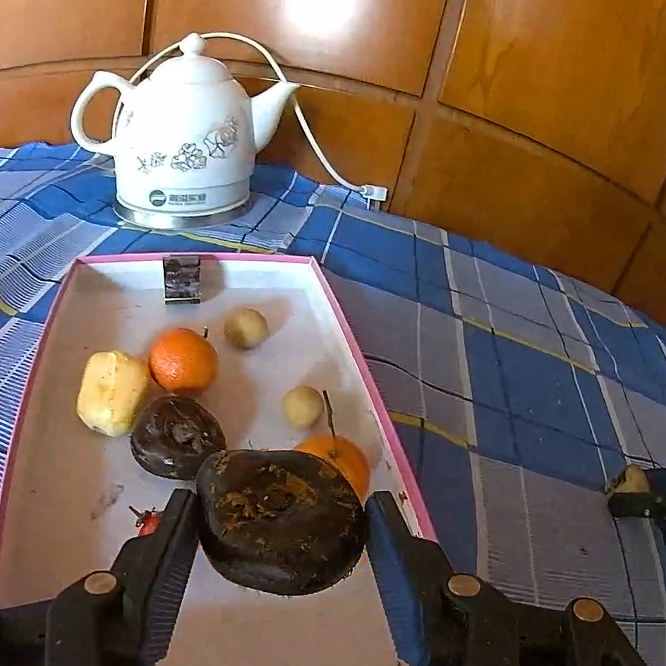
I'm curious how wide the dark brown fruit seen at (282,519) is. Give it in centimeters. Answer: About 4.2 cm
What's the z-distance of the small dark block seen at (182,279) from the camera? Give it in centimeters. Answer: About 28.8 cm
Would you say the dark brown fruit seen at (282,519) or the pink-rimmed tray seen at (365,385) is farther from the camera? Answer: The pink-rimmed tray
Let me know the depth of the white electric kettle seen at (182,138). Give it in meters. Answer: About 0.344 m
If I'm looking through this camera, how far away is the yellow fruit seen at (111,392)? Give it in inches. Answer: About 8.4 in
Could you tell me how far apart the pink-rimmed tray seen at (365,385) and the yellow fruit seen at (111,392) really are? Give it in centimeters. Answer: About 13.8 cm
